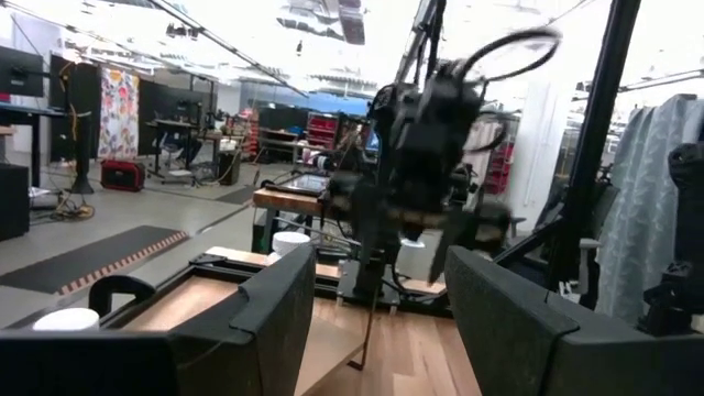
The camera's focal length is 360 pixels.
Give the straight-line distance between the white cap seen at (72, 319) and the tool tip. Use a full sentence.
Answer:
The straight-line distance between the gripper tips and the white cap seen at (72, 319) is 0.340 m.
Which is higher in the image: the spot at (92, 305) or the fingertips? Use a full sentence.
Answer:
In the image, the fingertips appear higher than the spot at (92, 305).
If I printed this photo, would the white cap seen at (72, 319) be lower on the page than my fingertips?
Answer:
Yes.
